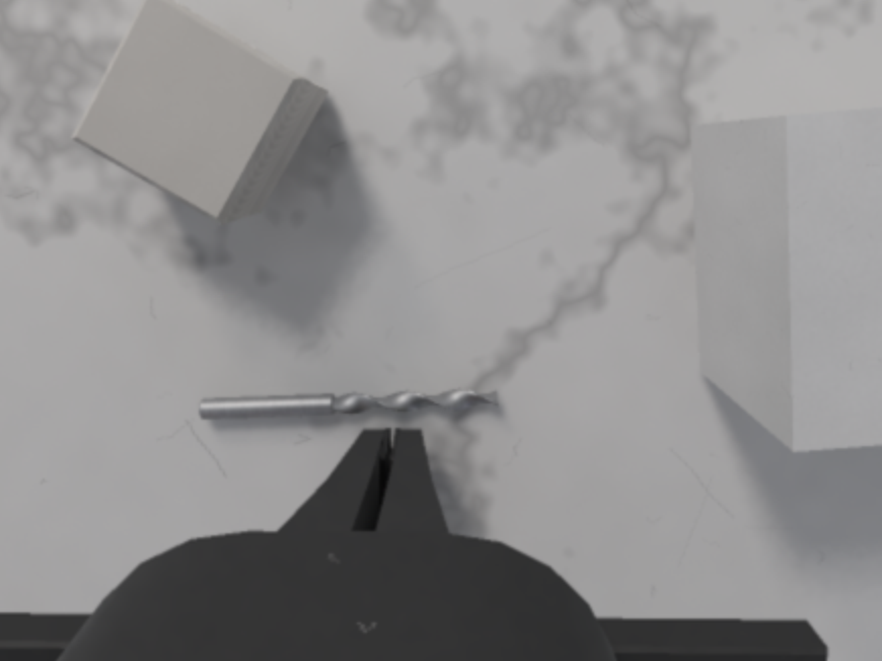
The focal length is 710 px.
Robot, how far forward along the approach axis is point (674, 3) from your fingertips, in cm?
~0.6 cm.
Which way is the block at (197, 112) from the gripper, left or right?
Left.
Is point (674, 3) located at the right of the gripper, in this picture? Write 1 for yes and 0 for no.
1
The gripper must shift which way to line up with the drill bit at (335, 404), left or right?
Left.
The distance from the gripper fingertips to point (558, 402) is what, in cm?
~3.9 cm.
